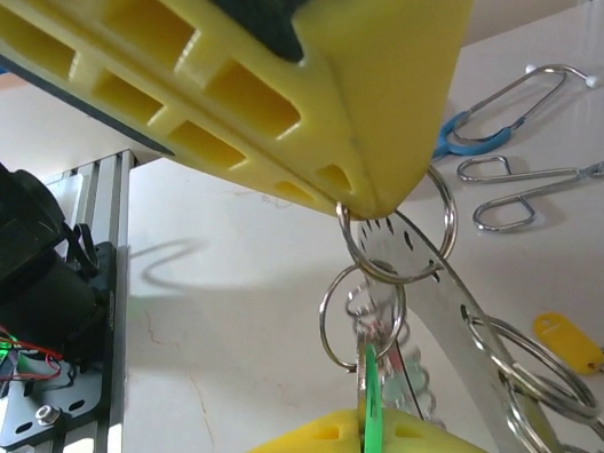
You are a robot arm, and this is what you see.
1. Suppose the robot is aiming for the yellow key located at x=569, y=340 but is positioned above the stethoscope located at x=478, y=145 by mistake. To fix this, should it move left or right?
right
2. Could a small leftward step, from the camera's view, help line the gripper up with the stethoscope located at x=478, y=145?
no
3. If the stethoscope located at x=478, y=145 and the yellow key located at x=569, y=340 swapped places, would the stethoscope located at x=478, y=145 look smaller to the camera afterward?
no
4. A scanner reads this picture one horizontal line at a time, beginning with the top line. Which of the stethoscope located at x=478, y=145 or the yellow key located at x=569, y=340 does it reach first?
the stethoscope
